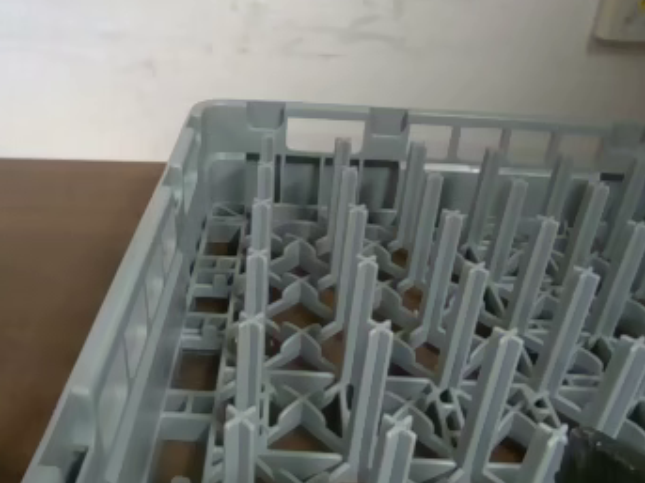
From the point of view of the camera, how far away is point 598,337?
1.277 feet

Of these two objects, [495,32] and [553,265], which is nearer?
[553,265]

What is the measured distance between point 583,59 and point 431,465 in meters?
0.47

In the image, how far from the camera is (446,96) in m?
0.61

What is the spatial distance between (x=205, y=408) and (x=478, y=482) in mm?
135

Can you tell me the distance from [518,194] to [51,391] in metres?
0.33

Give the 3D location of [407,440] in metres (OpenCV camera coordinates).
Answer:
(0.028, 0.067, 0.208)

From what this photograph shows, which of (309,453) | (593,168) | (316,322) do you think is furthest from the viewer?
(593,168)

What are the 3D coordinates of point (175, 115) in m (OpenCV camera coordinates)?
(-0.146, -0.124, 0.590)

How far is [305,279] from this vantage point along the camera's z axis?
0.41 metres

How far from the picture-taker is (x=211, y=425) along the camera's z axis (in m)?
0.29

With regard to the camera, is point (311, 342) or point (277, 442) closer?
point (277, 442)

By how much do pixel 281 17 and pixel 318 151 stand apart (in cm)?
14.1

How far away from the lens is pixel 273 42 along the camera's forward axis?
0.56 m

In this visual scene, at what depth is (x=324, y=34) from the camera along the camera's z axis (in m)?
0.57

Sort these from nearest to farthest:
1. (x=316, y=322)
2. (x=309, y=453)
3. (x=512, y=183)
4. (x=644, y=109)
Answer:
1. (x=309, y=453)
2. (x=316, y=322)
3. (x=512, y=183)
4. (x=644, y=109)

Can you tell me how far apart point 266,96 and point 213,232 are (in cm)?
18.6

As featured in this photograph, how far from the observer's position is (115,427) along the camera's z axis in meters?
0.22

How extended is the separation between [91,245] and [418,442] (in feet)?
0.97

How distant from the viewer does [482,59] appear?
59.8 centimetres

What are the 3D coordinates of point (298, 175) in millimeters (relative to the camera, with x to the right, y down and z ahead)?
(-21, -54, 500)

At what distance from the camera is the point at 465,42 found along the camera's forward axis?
1.928 ft
